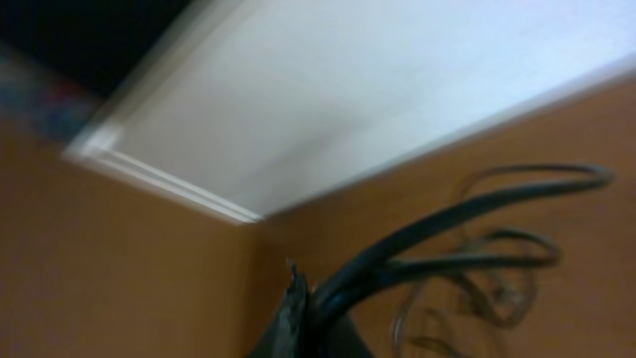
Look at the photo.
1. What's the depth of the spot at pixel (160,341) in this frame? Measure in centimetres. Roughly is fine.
Approximately 54 centimetres
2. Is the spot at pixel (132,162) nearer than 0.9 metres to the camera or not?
Yes
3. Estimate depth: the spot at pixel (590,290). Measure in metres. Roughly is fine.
Approximately 0.34 metres
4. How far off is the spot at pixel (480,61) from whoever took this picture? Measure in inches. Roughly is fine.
Approximately 16 inches
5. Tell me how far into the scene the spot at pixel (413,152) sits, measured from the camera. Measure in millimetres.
Approximately 564 millimetres
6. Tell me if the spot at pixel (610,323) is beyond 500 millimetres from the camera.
No
